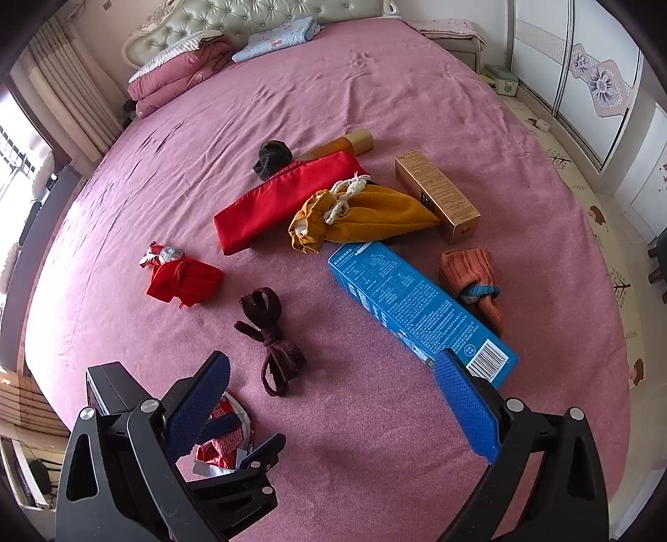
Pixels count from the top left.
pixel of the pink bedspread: <375, 104>
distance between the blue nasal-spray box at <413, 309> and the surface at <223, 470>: 23.6cm.
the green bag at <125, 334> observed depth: Not in frame.
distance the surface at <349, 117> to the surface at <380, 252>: 32.9cm.
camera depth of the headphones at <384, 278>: No headphones in view.
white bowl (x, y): White bowl not found.
